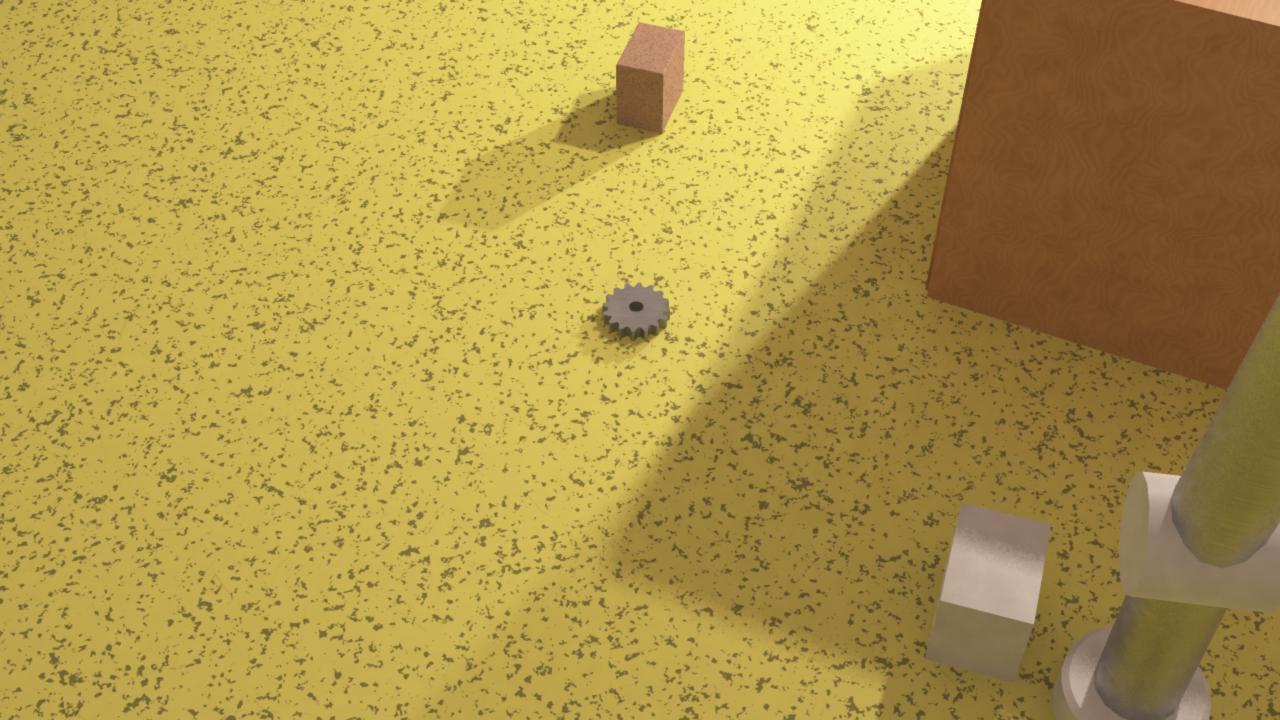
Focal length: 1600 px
depth reading for the box near (x=650, y=77) (centimetres) = 132.3
distant one of the block near (x=989, y=592), the gear near (x=640, y=320) = gear
lens-to-spot at (x=9, y=602) distance (centimetres) = 105.1
